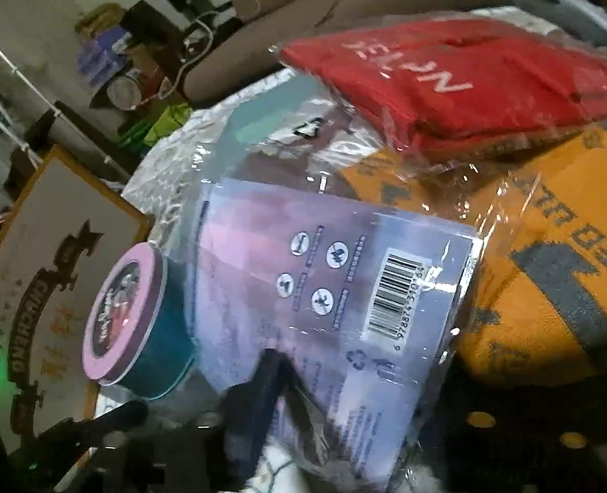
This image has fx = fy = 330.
Q1. So how far is the red bagged garment near 461,79 from the surface at 469,90?
A1. 1.1 cm

Q2. Distance of the red bagged garment near 461,79 from camera < 6 cm?
A2. no

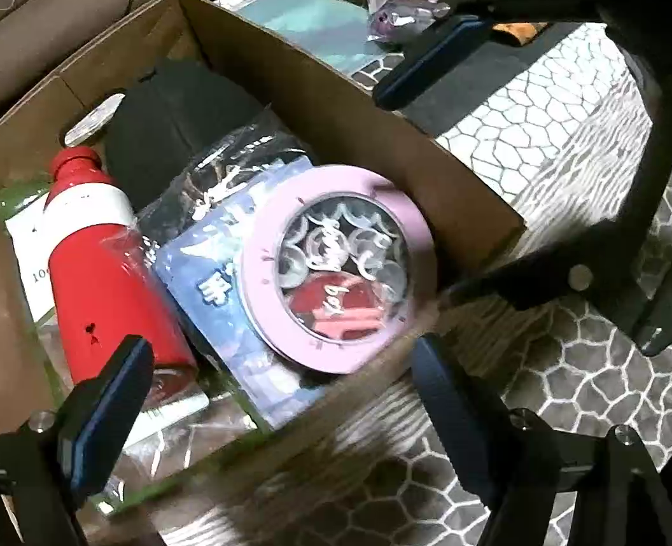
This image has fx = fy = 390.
Q3. So how far is the surface at 432,543 from the open cardboard box near 349,109?
A3. 28.8 cm

Q4. Distance of the black cloth near 177,116 from camera < 10 cm?
A4. no

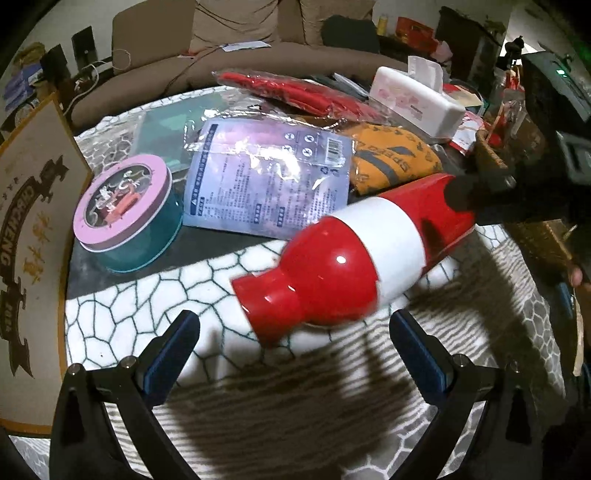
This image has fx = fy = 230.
Q5. So how far is the surface at 289,191 from the brown sofa near 236,55?
A5. 88.3 cm

Q6. Distance of the brown sofa near 236,55 from camera < 31 cm?
A6. no

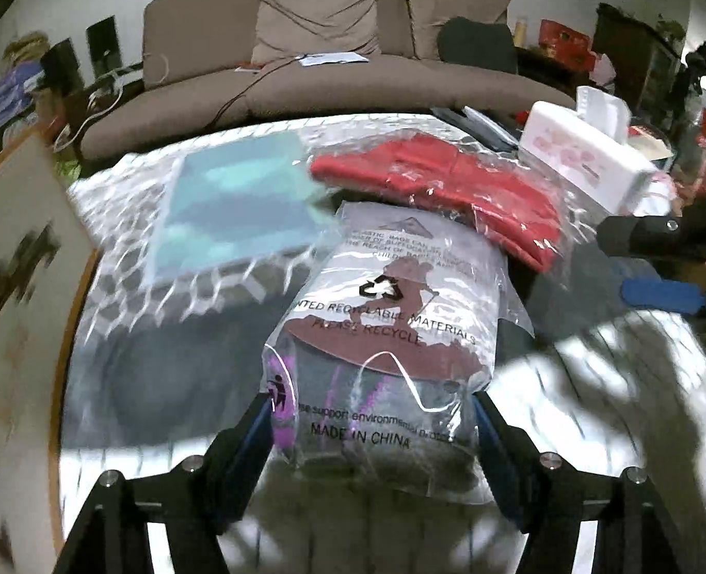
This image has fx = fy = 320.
Q7. So how far is the patterned table cover near 131,290 from the brown sofa near 323,90?
A7. 77.2 cm

Q8. Distance of the patterned table cover near 131,290 from camera < 37 cm?
A8. yes

